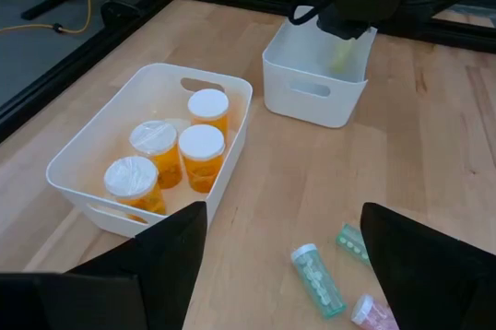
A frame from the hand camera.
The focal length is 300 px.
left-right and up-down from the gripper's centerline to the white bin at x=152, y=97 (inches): left 6 / up 0
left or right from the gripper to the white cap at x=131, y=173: left
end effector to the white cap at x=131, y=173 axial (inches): 6
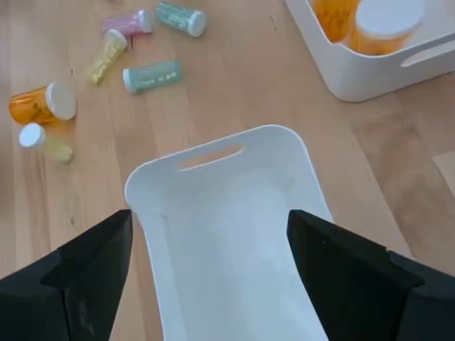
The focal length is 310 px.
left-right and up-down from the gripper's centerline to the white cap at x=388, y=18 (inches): right 6 / up 3
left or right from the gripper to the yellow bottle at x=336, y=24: right
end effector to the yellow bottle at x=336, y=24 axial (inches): 9
